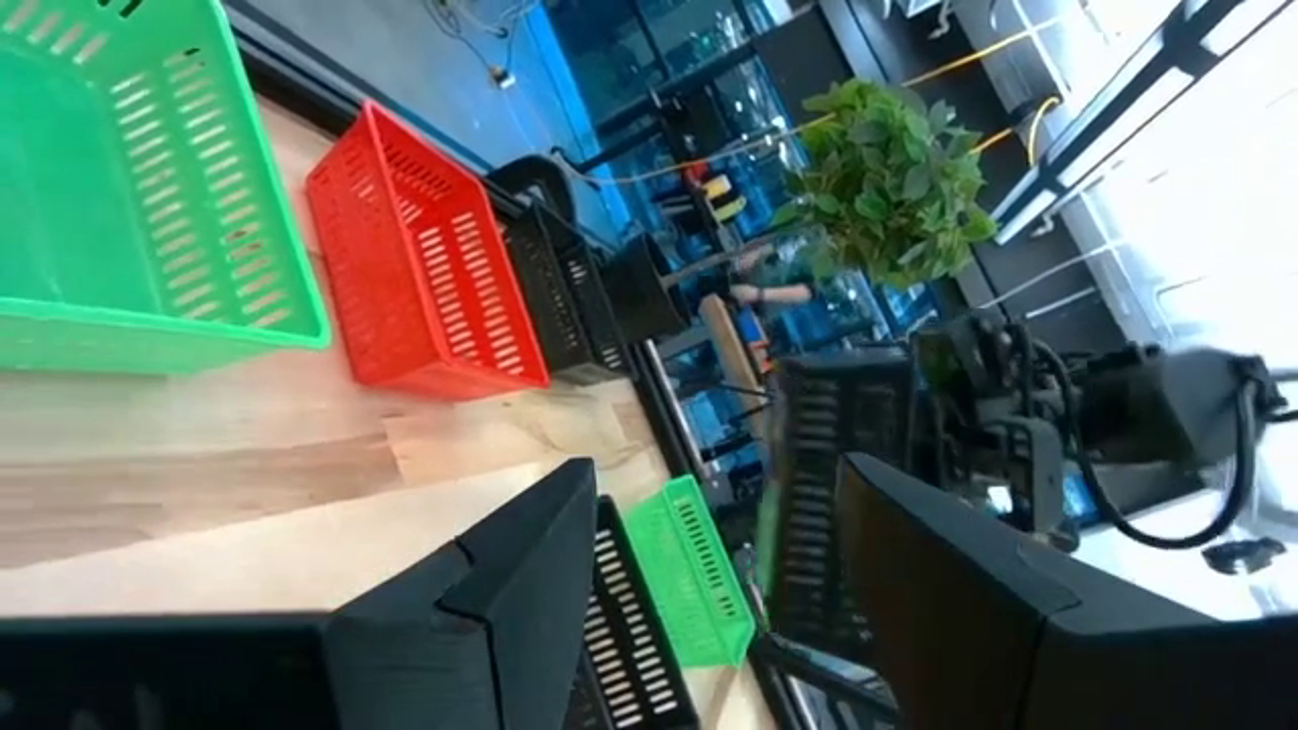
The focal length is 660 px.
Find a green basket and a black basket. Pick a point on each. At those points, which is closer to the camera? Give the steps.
Green basket: pixel (696, 591), depth ≈ 52.2 cm
Black basket: pixel (633, 666), depth ≈ 41.5 cm
Comparison: 41.5 < 52.2
Closer to the camera: black basket
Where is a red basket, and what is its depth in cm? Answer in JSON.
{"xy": [376, 179], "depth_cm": 32.8}
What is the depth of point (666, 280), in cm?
71.7
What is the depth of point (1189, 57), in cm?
234.1
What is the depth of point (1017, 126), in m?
3.727
